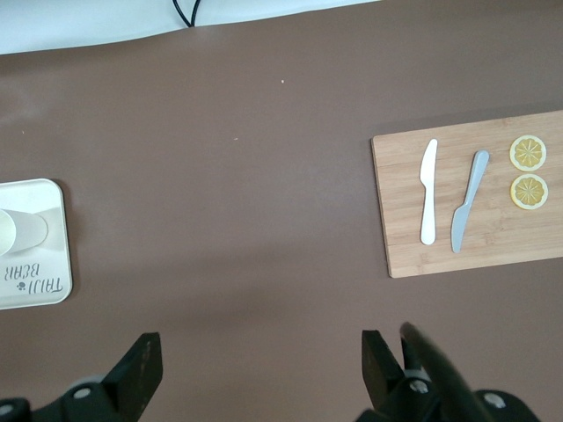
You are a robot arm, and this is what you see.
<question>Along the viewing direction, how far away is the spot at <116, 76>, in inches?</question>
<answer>~23.5 in</answer>
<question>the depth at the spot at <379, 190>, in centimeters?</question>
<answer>~56.8 cm</answer>
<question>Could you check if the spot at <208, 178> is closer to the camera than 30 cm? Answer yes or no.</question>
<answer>No</answer>
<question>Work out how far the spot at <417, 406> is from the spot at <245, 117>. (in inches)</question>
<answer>~21.6 in</answer>
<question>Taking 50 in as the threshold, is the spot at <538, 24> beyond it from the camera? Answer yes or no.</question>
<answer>No</answer>
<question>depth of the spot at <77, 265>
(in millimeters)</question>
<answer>~598 mm</answer>
